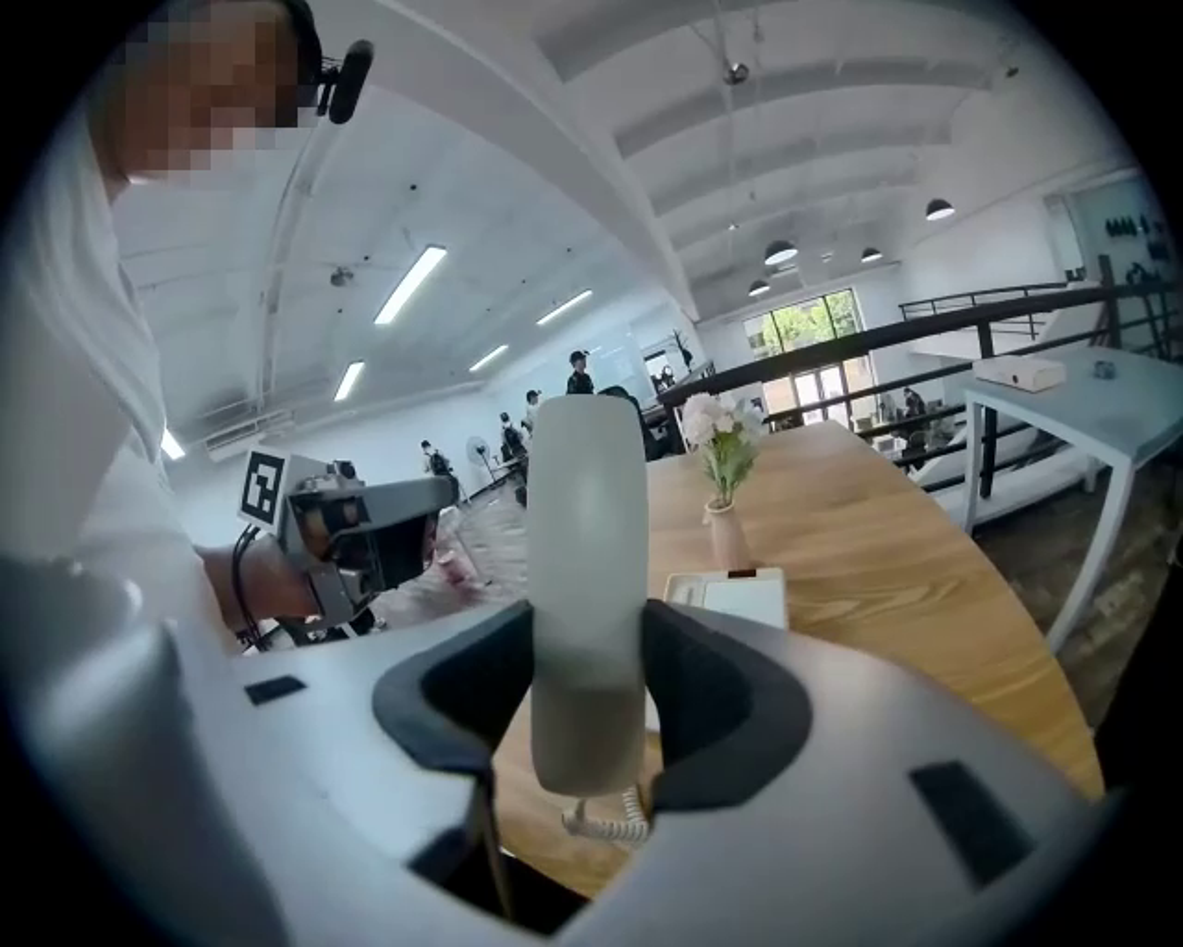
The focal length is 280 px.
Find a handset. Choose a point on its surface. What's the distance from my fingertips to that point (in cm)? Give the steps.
Where the fingertips would meet: at (573, 600), depth ≈ 10.7 cm
Handset: at (588, 553), depth ≈ 9.7 cm
Ahead = object depth − fingertip depth = 9.7 − 10.7 = -1.0 cm
Right of the fingertips ≈ 0.6 cm
Down from the fingertips ≈ -2.3 cm
Total distance = √(ahead² + right² + down²) = √((-1.0)² + 0.6² + (-2.3)²) = 2.6 cm
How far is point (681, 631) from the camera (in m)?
0.075
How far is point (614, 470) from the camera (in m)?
0.101
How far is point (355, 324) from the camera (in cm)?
297.4
